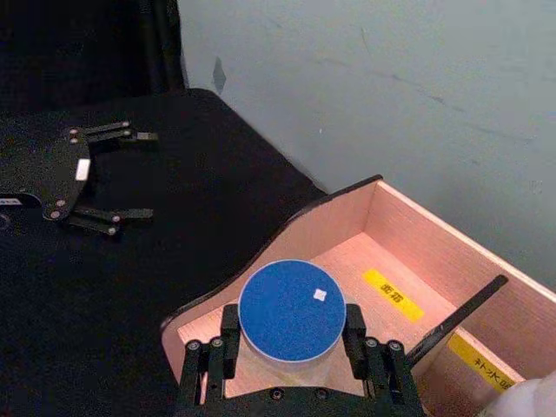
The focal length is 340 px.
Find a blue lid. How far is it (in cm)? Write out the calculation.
Location: (290, 309)
Endpoints: (238, 310), (346, 310)
Size in pixels = 346 - 238 = 108 px
True size ≈ 4.7 cm
Distance from the camera = focal length · true size / size in pixels = 340 · 4.7 / 108 = 14.8 cm
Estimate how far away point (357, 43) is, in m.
0.35
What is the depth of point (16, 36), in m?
0.66
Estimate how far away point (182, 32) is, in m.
0.80
